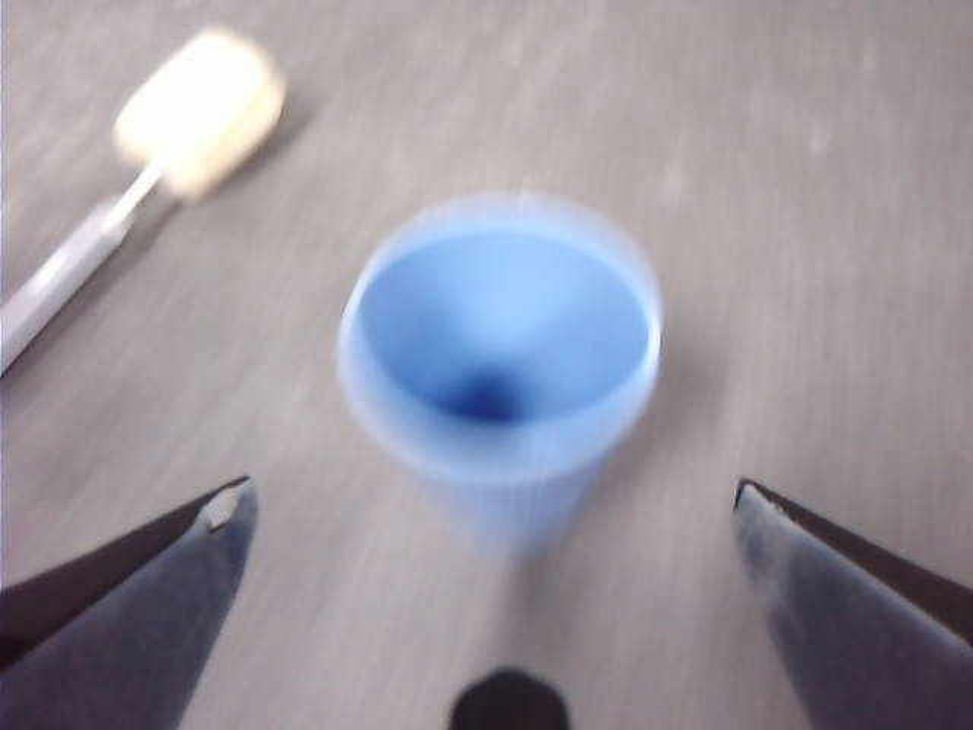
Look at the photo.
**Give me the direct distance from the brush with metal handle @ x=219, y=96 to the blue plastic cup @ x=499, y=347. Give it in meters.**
It comes to 0.213 m.

